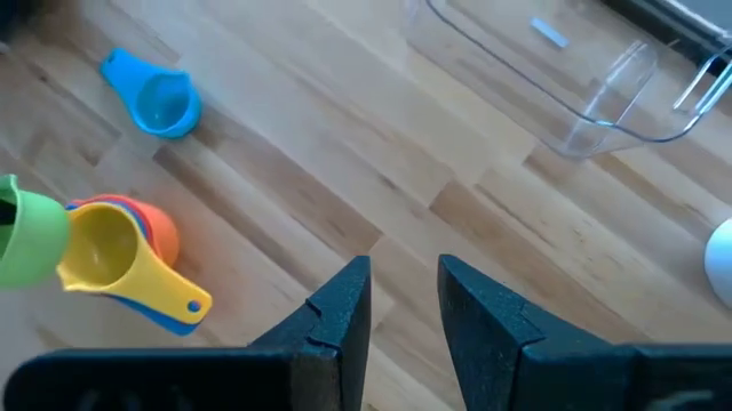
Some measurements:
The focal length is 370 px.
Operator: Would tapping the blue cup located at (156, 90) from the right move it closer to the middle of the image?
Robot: no
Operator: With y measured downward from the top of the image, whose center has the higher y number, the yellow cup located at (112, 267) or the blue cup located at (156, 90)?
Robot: the yellow cup
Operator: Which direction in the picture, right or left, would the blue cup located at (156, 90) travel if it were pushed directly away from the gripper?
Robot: left
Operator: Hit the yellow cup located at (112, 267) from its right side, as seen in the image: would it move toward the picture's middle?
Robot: no
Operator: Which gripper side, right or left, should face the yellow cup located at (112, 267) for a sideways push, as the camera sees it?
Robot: left
